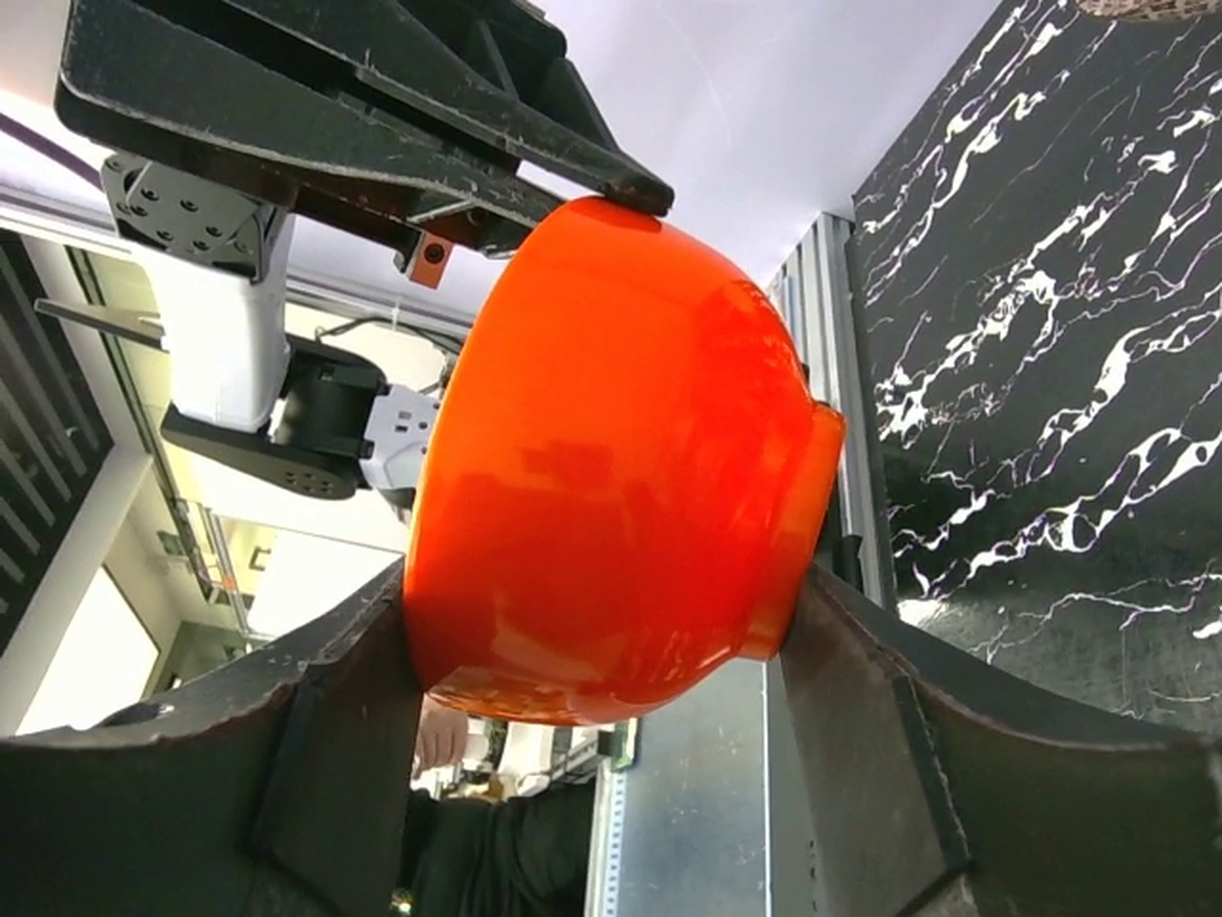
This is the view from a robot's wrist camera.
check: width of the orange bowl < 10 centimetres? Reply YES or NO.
YES.
